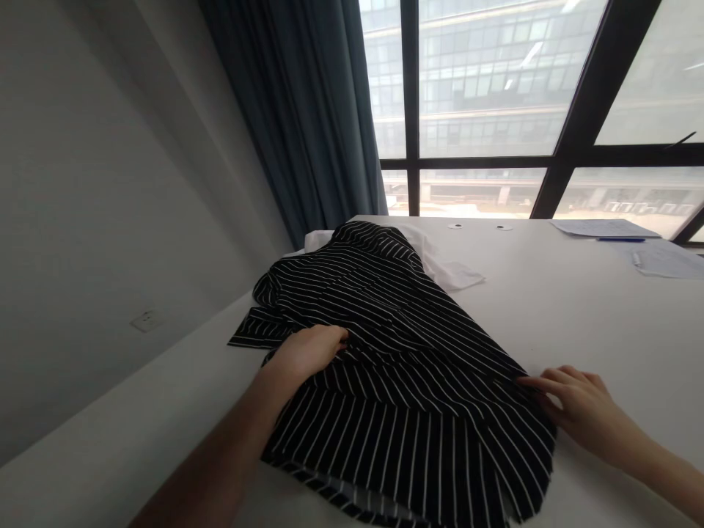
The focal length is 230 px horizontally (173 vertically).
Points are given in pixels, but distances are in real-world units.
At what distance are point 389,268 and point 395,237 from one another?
0.361 feet

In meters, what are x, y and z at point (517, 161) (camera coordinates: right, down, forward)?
(0.927, -0.777, 1.113)

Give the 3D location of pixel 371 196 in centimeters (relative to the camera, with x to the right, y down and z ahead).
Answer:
(12.3, -52.3, 133.5)

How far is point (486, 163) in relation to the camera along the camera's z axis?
124.6 cm

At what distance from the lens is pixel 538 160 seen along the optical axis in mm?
1036

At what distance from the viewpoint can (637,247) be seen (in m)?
0.549

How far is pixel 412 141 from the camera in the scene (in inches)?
48.47

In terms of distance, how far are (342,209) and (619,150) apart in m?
1.616

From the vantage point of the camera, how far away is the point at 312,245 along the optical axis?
25.64 inches

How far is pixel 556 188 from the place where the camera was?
106.9cm

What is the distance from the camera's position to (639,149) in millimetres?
918

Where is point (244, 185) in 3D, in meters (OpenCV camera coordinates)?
(-0.577, -0.594, 1.468)

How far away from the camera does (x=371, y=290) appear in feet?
1.440

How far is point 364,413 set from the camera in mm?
319

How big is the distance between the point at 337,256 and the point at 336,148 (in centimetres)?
111.4

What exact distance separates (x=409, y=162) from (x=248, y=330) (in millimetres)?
1376
